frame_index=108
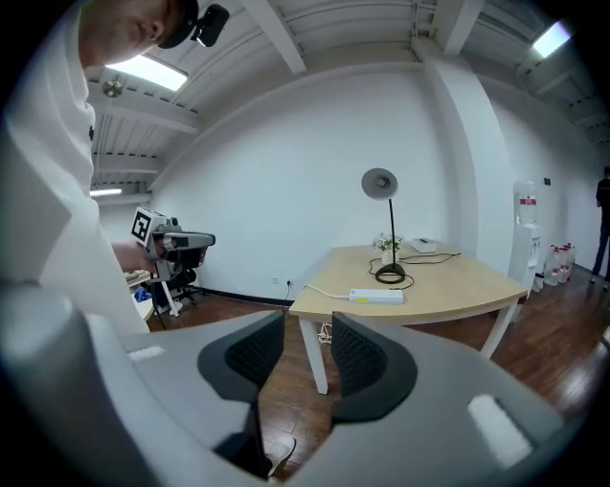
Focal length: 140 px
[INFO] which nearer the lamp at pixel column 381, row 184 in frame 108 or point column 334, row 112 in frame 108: lamp at pixel column 381, row 184 in frame 108
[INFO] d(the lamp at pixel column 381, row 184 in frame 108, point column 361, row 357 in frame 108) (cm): 62.2
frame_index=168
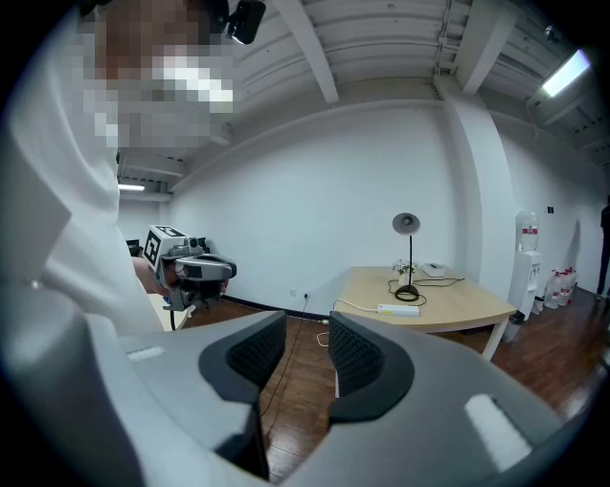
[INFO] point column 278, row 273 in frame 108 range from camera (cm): 167.9
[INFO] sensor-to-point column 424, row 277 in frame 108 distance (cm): 54.8
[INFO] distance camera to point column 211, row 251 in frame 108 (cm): 201.5
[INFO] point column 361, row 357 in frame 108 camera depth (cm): 6.8
